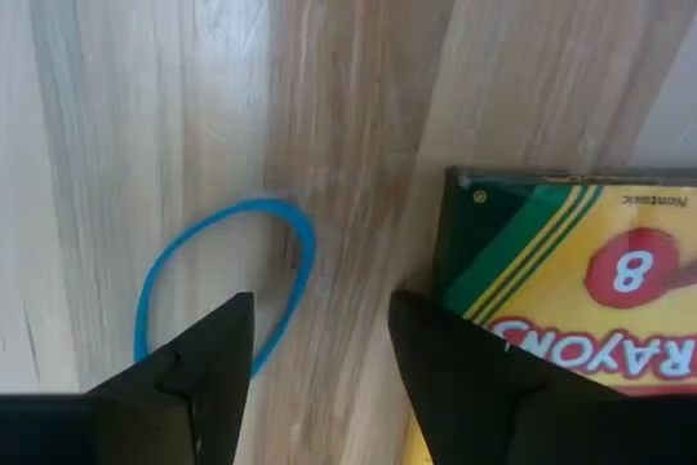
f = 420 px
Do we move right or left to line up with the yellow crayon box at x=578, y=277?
right
